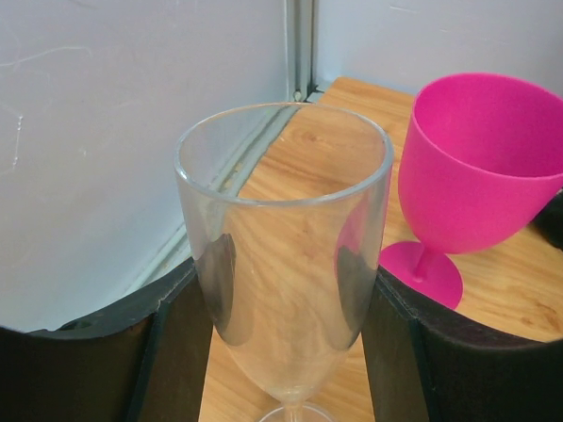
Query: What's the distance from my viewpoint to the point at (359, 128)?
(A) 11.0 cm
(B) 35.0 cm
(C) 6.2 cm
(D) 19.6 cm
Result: A
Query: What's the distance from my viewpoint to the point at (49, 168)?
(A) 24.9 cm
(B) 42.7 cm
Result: A
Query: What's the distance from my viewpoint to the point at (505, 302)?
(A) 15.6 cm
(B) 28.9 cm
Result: B
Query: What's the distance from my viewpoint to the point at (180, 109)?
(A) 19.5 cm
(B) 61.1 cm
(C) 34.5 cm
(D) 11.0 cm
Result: C
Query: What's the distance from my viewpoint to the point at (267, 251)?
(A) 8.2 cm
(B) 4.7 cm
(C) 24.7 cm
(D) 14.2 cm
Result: A
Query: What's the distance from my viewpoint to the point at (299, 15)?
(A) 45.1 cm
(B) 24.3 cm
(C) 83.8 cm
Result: A
